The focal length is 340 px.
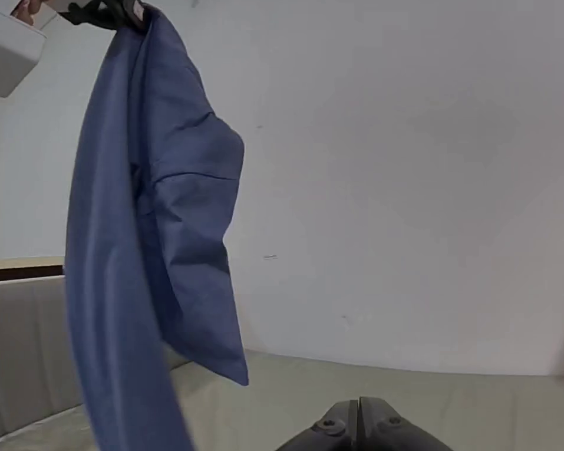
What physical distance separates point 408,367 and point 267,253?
0.71 m

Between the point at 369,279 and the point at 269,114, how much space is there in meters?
0.80

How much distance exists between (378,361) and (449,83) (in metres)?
1.08

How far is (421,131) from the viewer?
1112 millimetres

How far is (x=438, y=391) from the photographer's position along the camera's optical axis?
864 mm

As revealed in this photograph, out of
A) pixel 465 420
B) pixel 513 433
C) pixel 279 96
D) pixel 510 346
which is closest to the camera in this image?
pixel 513 433

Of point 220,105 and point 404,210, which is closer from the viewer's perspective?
point 404,210

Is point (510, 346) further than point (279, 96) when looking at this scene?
No

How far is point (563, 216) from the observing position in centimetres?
87.2

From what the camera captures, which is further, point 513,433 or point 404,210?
point 404,210

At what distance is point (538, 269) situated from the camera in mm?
908

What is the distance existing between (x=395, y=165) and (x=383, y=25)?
2.039 ft

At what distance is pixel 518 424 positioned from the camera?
0.59m

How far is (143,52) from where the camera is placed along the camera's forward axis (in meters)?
0.32

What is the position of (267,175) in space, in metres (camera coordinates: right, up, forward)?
(-0.062, 0.203, 1.383)

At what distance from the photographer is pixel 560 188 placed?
0.88 meters

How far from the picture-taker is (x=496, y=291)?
97.2 cm

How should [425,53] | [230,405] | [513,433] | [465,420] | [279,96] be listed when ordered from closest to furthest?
1. [513,433]
2. [465,420]
3. [230,405]
4. [425,53]
5. [279,96]

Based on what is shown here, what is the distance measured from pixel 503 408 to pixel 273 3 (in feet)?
6.27

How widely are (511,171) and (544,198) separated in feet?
0.50

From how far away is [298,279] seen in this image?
1299 millimetres

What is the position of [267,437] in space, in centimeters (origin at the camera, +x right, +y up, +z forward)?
(-5.7, -48.4, 67.9)

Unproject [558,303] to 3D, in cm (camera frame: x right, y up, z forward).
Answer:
(95.5, -26.2, 86.5)
